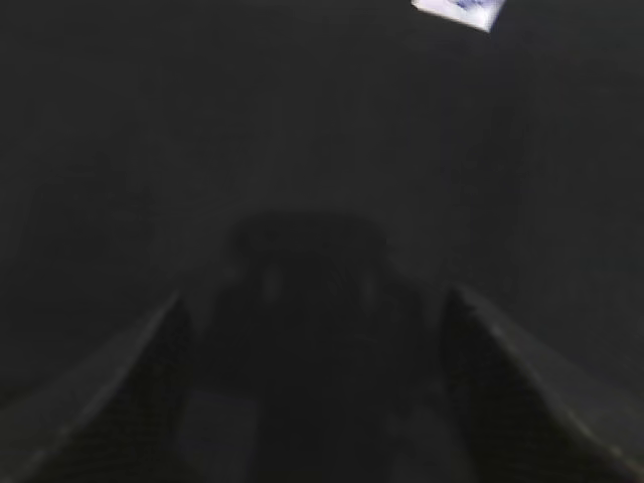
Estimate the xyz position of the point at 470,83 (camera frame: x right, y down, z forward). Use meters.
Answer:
(0.088, -0.085, 0.300)

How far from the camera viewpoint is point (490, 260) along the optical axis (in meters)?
0.26

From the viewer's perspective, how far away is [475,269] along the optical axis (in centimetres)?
25.5

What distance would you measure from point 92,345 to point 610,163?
28.9cm

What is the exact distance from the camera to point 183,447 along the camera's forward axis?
8.60 inches

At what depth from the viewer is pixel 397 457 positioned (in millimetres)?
219

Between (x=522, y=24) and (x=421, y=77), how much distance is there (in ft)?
0.26

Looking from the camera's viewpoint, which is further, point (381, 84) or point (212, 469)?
point (381, 84)

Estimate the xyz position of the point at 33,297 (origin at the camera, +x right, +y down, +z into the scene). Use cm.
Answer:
(-14.0, 3.6, 24.0)

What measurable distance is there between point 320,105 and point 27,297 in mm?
183

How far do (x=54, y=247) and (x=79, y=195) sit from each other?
0.03m

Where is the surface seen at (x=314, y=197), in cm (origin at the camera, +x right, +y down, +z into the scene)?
(-0.5, -1.4, 26.8)

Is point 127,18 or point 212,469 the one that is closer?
point 212,469

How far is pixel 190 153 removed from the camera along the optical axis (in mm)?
275

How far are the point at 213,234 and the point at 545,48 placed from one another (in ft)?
0.77

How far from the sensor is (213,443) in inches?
8.63

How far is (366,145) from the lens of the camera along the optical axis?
28.1 centimetres

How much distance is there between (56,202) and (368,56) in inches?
7.71

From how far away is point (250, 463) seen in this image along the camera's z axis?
0.710 ft

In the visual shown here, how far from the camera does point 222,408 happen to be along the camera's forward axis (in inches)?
8.85
